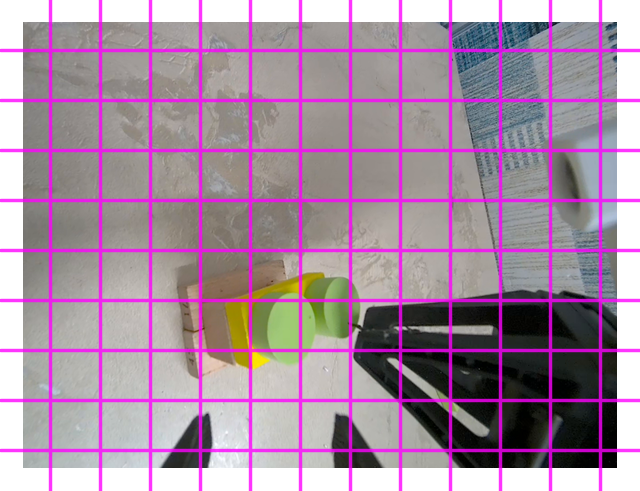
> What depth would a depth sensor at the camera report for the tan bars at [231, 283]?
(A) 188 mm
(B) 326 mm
A
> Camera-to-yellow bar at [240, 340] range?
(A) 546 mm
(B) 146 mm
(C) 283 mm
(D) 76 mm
B
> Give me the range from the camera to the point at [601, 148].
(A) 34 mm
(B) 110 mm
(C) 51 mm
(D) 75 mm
B
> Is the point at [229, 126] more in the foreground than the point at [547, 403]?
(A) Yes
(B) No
B
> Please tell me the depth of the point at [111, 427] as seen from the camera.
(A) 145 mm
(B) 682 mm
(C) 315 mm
A
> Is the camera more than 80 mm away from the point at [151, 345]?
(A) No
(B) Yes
B
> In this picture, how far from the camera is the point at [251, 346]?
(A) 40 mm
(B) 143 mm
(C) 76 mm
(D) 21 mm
B
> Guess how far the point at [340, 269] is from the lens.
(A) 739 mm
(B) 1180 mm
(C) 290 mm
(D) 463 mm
C
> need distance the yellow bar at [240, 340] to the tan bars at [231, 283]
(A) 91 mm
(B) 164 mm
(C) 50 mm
C
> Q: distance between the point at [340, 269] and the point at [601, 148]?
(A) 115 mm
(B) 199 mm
B
